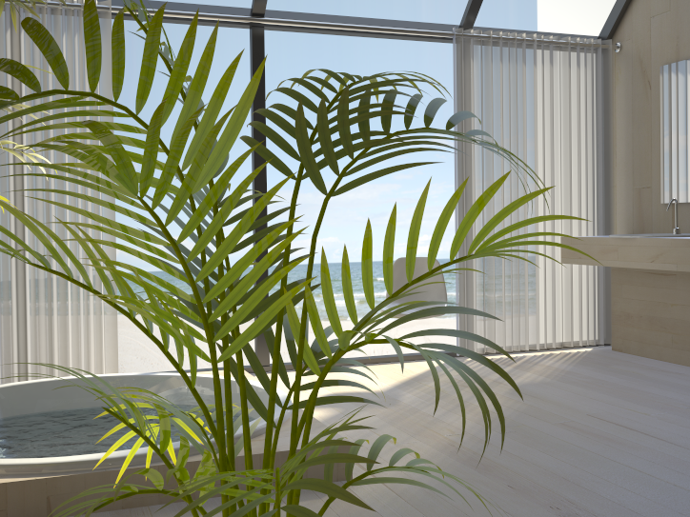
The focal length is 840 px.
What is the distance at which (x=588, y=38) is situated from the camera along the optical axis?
576 cm

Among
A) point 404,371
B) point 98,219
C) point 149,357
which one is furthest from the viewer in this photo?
point 149,357

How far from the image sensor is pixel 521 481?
2843mm

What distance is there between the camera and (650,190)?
5.44m

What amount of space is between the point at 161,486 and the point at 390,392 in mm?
3257

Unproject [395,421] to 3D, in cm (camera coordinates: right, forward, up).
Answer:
(23, 374, -72)

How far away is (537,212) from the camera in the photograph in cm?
549

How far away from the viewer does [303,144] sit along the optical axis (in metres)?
1.30

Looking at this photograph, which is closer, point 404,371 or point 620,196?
point 404,371

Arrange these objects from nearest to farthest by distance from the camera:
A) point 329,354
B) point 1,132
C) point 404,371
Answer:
point 329,354 → point 1,132 → point 404,371

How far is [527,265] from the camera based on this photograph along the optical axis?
5.48m

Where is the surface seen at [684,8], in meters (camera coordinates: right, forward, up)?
(2.08, 5.10, 1.54)

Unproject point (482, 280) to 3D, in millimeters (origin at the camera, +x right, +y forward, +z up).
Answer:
(880, 5380, -139)

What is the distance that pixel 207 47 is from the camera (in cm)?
100

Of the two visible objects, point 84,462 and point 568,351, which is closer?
point 84,462

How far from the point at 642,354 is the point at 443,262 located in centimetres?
1042

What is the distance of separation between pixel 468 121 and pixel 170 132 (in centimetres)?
1042

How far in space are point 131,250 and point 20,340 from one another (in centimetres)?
374

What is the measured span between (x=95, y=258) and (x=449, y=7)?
15.4 meters

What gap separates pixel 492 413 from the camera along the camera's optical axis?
3.85 m

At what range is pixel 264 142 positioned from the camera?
499 cm

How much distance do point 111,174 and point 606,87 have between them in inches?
208

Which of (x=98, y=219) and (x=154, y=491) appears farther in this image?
(x=154, y=491)
